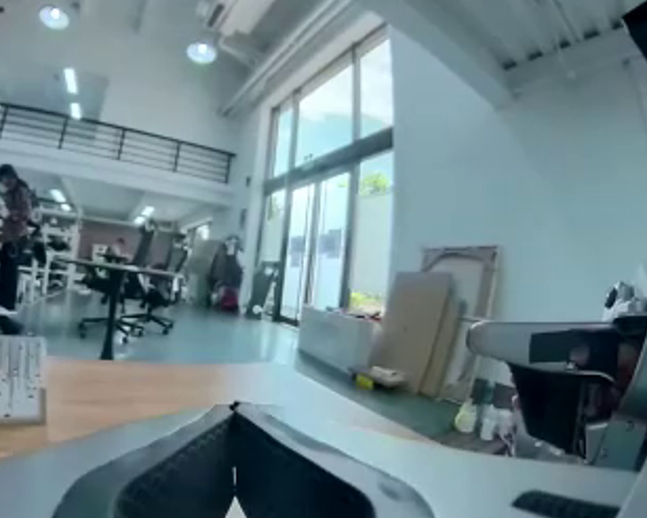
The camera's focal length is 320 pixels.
**Question:** Need to know if the spot at pixel column 416, row 180 is further from the camera than the rack @ column 17, row 384. Format: JSON
**Answer:** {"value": true}

**Question:** Which one is closer to the lens, the spot at pixel column 142, row 34 or the spot at pixel column 28, row 297, in this image? Format: JSON
**Answer:** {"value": "spot at pixel column 28, row 297"}

**Question:** how far is it the rack @ column 17, row 384 to the spot at pixel column 199, row 329
(Unit: cm) Format: JSON
**Answer:** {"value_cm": 330}

**Question:** Which one is farther, camera-wise: the spot at pixel column 498, row 152 or the spot at pixel column 321, row 43? Format: JSON
**Answer:** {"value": "spot at pixel column 321, row 43"}

**Question:** For this image, determine the depth of the spot at pixel column 234, row 41. (Unit: cm) Format: JSON
**Answer:** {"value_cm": 474}

**Question:** Work out how far the spot at pixel column 199, row 329 is from the camera's viewpoint. (Unit: cm) Format: JSON
**Answer:** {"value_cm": 344}

**Question:** Estimate the real-world distance between the spot at pixel column 416, row 180 and the spot at pixel column 234, row 41. (Unit: cm) Format: JSON
**Answer:** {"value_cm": 410}

